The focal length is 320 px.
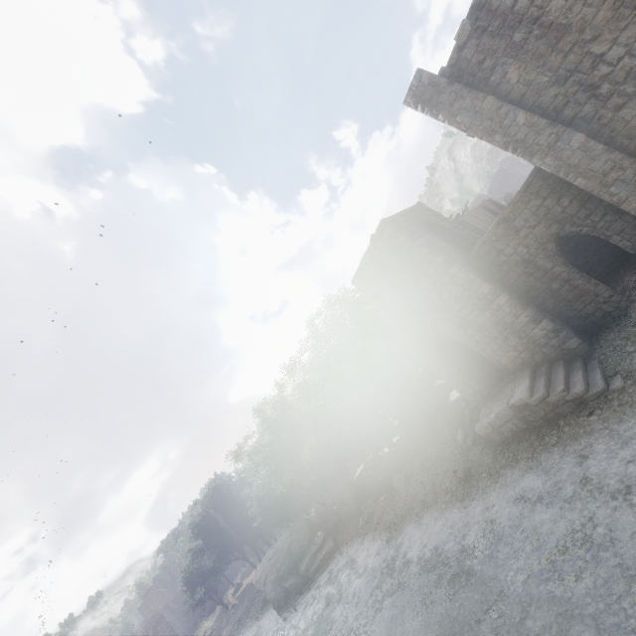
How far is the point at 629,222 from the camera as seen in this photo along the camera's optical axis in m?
12.0

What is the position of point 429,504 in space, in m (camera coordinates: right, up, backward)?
(6.17, -10.28, -17.55)

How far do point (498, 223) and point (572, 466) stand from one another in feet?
33.0

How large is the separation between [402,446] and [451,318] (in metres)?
13.5

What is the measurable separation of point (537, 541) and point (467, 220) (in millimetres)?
23525

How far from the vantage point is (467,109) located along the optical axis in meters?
12.3

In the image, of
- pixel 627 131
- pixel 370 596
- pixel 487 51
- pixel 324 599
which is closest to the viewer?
pixel 627 131

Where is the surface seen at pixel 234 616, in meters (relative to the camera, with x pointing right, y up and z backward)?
(-10.02, -35.63, -37.94)

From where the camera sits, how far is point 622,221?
12094 mm

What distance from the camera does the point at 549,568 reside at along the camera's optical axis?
9.77 metres

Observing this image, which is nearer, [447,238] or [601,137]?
[601,137]

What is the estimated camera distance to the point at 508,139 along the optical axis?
472 inches

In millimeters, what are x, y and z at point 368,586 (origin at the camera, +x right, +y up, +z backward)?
(2897, -15519, -18359)

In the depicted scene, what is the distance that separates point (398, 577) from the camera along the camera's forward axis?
16.2 meters

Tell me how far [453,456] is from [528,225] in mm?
12780

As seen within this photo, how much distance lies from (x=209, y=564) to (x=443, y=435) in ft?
137

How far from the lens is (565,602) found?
8.75 metres

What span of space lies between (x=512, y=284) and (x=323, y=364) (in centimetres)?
1207

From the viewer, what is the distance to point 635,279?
44.7 ft

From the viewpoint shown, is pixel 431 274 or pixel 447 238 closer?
pixel 431 274

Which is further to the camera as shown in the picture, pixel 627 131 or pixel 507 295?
pixel 507 295

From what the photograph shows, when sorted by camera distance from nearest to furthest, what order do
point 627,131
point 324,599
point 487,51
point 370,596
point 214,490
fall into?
point 627,131 → point 487,51 → point 370,596 → point 324,599 → point 214,490

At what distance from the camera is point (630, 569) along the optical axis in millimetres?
7922
